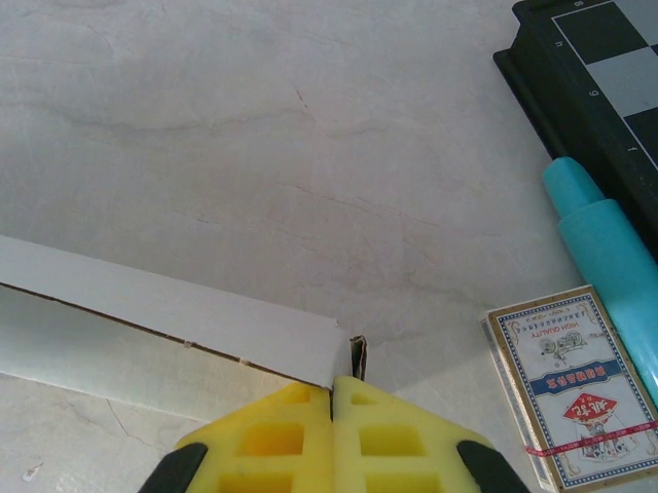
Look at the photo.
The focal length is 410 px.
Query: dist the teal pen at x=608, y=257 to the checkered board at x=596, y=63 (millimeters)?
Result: Estimated: 117 mm.
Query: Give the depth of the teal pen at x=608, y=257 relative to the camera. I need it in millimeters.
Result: It's 207 mm away.
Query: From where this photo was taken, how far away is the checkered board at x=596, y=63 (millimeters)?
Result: Somewhere near 235 mm.
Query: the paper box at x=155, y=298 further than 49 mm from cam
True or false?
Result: true
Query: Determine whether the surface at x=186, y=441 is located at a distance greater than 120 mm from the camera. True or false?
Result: false
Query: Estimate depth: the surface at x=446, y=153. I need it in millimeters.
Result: It's 267 mm away.
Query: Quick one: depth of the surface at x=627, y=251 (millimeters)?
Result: About 203 mm.
